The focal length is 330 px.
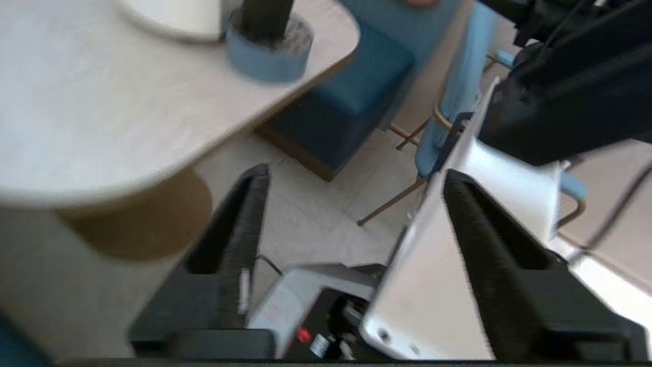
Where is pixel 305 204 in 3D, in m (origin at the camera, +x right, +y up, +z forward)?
(-0.083, -0.068, 1.338)

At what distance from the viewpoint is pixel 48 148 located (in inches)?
12.95

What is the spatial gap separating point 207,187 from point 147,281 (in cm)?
37.8

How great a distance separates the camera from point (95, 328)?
2.791ft

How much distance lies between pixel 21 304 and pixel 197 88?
84.5cm

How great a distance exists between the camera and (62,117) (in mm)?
355

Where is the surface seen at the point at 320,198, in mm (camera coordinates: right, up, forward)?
(-26, -43, 1382)

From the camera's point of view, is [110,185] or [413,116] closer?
[110,185]

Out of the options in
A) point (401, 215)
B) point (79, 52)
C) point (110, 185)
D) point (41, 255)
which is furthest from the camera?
point (401, 215)

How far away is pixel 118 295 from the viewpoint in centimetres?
91.3

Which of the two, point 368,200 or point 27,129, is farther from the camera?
point 368,200

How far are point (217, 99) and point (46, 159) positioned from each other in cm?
19.5

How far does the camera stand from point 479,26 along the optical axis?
0.83m

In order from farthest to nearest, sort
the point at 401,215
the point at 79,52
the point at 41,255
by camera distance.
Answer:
the point at 401,215 → the point at 41,255 → the point at 79,52

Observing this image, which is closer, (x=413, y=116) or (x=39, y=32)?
(x=39, y=32)

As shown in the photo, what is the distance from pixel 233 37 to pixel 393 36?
114.0 cm

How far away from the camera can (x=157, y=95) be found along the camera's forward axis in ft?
1.36

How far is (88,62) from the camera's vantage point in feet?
1.36

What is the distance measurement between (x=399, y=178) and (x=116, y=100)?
1337 millimetres

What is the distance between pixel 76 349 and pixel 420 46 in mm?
1541

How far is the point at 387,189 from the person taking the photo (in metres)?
1.53

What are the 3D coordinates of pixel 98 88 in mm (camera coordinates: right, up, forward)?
(-274, 119, 394)

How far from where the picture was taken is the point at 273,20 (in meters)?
0.45
